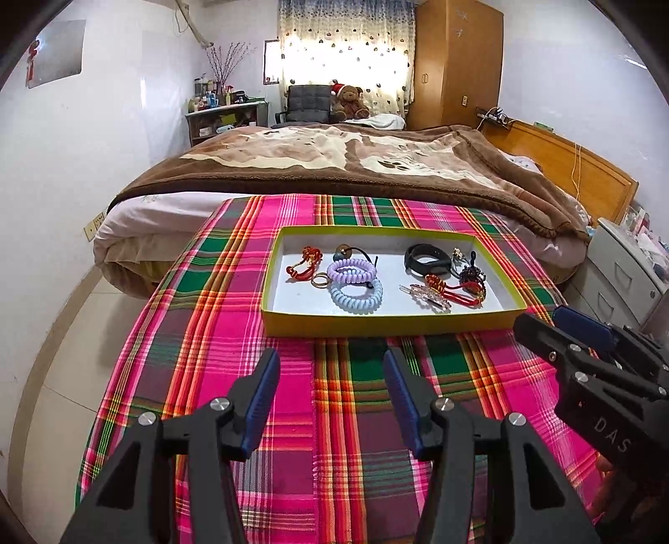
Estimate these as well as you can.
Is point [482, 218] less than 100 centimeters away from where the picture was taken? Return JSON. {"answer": true}
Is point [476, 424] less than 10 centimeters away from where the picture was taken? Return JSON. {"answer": true}
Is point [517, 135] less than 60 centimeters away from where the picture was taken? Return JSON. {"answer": false}
